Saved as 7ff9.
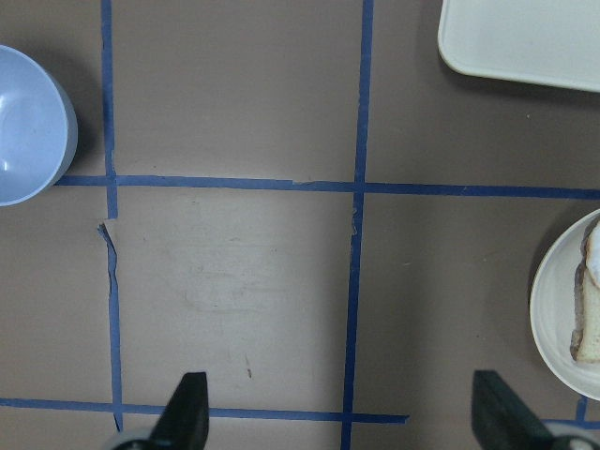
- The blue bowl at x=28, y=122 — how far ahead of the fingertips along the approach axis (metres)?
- 0.269 meters.
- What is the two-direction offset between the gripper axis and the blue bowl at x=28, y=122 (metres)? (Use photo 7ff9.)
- Left by 0.275 meters, then up by 0.130 meters.
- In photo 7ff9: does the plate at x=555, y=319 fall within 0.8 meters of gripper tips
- Yes.
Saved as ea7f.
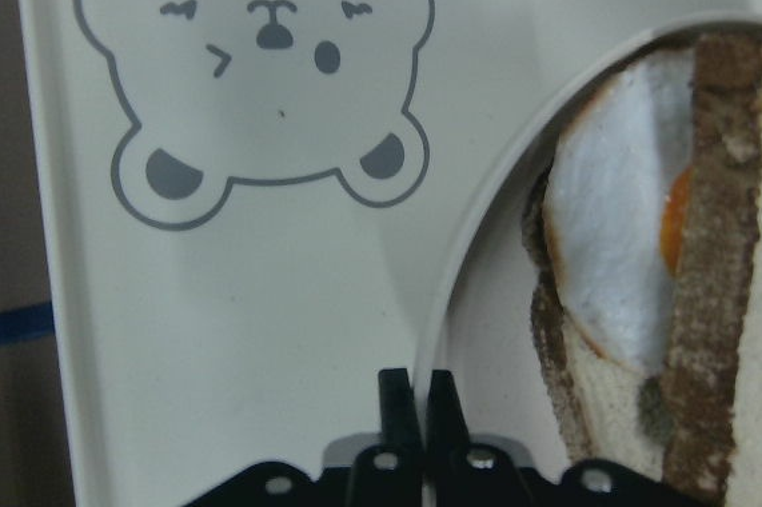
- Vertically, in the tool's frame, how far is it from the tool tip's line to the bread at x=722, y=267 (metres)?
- Up by 0.038 meters.
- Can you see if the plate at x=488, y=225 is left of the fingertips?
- No.
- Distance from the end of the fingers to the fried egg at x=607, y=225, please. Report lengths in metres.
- 0.072 meters.
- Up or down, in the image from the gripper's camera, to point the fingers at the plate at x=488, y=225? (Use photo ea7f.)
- Up.
